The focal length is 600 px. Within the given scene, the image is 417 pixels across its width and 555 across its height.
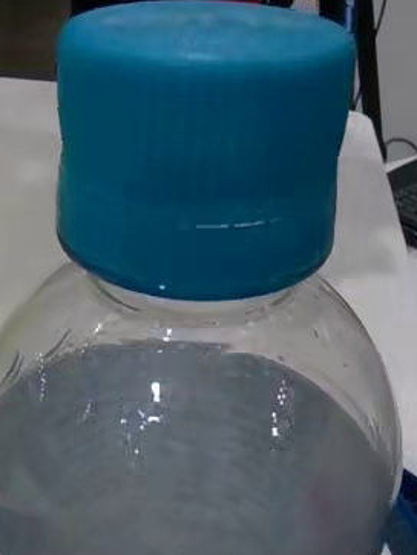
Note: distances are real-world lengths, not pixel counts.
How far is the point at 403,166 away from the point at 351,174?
46.1 cm

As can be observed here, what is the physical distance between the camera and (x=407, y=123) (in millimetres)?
2515

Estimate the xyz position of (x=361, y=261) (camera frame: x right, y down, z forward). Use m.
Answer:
(0.112, -0.011, 0.460)

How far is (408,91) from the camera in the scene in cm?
245.4

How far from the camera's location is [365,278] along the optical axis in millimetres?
441

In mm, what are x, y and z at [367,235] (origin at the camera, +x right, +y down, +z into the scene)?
(125, -33, 496)

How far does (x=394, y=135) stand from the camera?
2555mm

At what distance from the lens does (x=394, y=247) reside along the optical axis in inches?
18.98

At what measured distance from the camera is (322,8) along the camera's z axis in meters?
1.127

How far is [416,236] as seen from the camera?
0.846m

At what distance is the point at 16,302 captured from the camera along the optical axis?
380mm

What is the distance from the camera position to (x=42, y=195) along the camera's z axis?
0.515 metres

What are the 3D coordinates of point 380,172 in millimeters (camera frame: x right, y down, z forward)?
(166, -101, 609)
